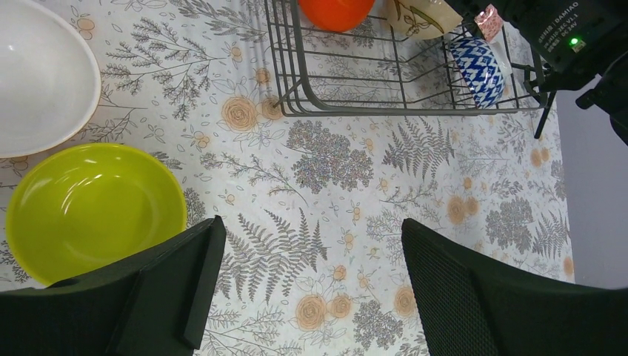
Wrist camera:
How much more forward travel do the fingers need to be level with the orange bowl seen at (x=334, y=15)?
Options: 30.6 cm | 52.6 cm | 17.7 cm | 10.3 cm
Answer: 30.6 cm
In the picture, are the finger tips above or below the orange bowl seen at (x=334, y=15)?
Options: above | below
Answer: below
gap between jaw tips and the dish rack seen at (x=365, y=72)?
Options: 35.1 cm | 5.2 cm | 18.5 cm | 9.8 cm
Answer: 35.1 cm
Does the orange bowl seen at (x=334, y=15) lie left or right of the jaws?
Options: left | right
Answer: right
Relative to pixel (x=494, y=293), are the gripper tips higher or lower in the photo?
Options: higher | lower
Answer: higher
